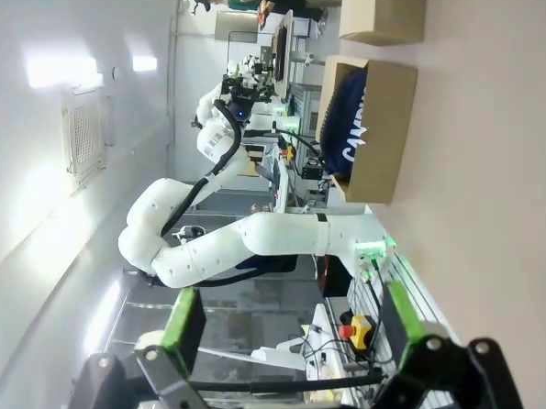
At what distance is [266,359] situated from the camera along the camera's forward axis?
1007 mm

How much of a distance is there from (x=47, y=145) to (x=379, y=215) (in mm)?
2383

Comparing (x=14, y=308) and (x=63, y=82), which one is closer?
(x=14, y=308)

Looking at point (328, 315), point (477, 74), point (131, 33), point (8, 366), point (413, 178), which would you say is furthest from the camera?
point (131, 33)

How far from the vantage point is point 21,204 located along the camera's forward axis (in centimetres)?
175.0

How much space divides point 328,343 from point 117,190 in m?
3.171

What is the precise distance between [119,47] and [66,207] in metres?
1.879

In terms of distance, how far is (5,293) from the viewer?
1.556 meters

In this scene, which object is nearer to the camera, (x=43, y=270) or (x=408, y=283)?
(x=408, y=283)

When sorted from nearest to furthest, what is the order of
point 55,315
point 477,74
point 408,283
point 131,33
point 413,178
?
point 477,74 < point 413,178 < point 408,283 < point 55,315 < point 131,33

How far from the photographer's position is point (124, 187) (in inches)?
142.77

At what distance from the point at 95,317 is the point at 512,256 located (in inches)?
139.02

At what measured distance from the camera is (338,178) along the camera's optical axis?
0.620 m

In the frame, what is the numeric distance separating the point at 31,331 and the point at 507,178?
2732mm

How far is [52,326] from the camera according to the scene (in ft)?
7.010

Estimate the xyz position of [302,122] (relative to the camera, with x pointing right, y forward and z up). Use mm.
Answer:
(209, 2293, 584)

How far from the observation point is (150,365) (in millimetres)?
91

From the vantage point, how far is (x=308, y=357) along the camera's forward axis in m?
1.007

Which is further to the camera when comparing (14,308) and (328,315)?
(14,308)

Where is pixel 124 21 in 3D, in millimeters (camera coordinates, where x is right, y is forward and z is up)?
(-1674, 3060, 2064)

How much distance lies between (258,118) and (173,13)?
12.560 ft

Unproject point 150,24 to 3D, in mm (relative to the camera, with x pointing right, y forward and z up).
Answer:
(-1674, 3819, 2457)

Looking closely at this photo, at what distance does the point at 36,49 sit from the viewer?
1.685 m
